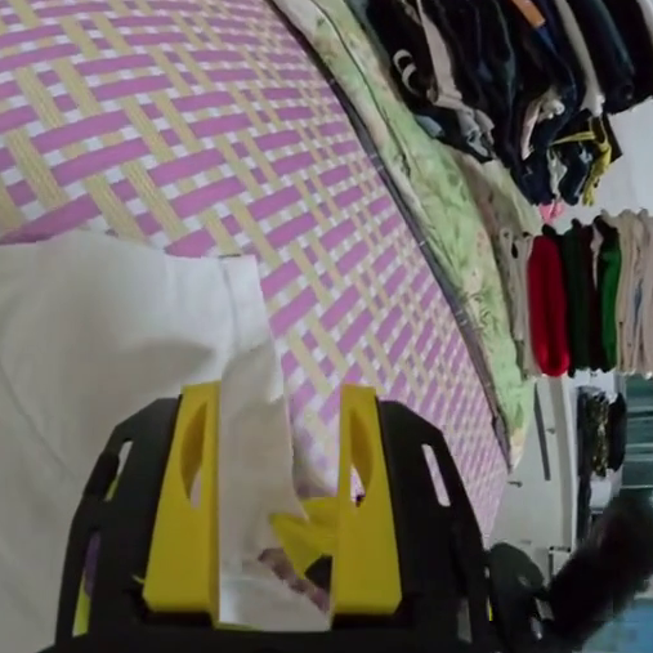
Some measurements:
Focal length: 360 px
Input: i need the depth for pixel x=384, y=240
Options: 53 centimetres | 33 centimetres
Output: 53 centimetres
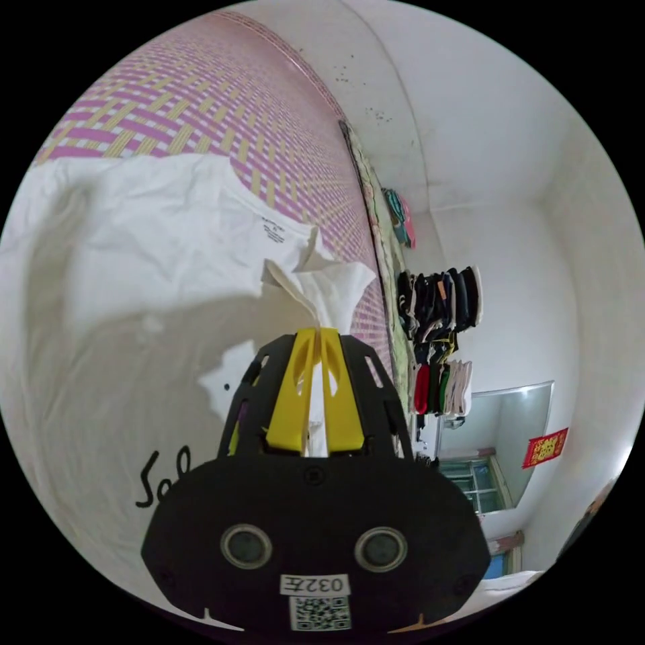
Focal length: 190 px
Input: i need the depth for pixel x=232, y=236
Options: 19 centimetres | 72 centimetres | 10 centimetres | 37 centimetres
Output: 19 centimetres
